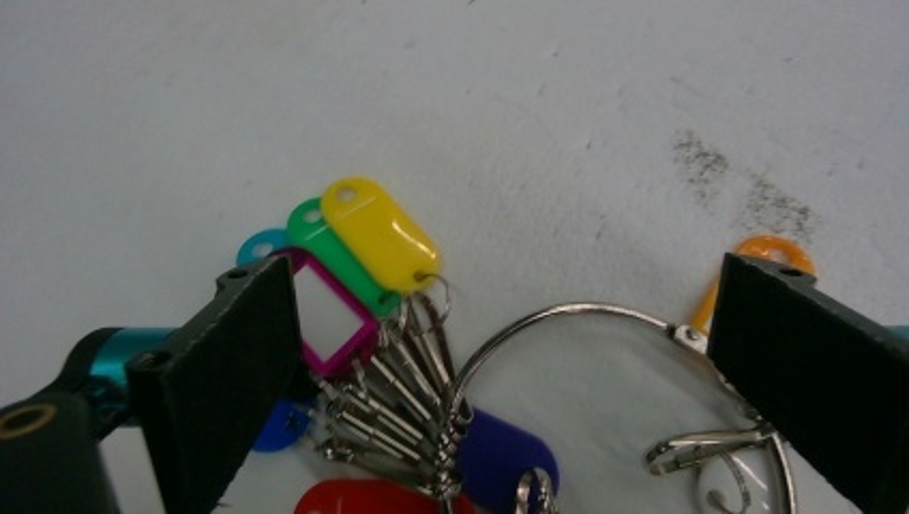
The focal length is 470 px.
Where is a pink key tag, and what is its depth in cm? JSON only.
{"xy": [339, 326], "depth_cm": 12.6}
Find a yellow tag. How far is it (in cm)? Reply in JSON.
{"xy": [386, 240], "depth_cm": 14.3}
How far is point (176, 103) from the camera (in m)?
0.18
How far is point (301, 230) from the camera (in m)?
0.14
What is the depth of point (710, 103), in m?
0.16
